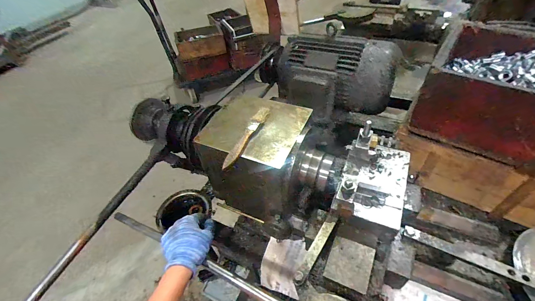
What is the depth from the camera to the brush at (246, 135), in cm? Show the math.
Opposite edges: (266, 107), (222, 170)
Physical size parallel to the image plane ≈ 13.2 cm
Apparent size = sqrt((266 - 222)^2 + (170 - 107)^2) = 77 px
Focal length ≈ 260 px
Depth = focal length * physical size / apparent size = 260 * 13.2 / 77 = 44.6 cm
